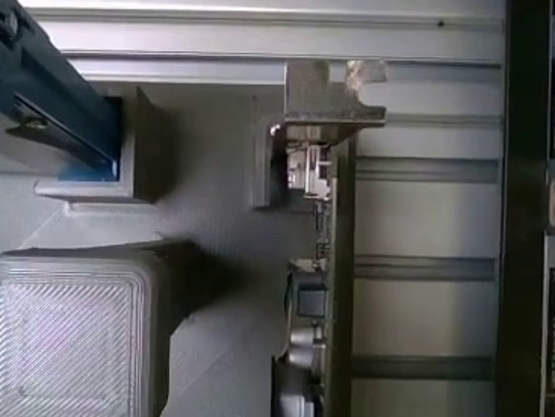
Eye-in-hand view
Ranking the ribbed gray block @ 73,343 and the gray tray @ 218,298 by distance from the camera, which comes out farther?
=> gray tray
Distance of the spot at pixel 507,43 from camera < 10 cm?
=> no
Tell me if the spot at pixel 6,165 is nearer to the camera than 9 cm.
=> no
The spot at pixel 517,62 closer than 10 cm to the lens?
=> no
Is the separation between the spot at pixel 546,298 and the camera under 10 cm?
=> no
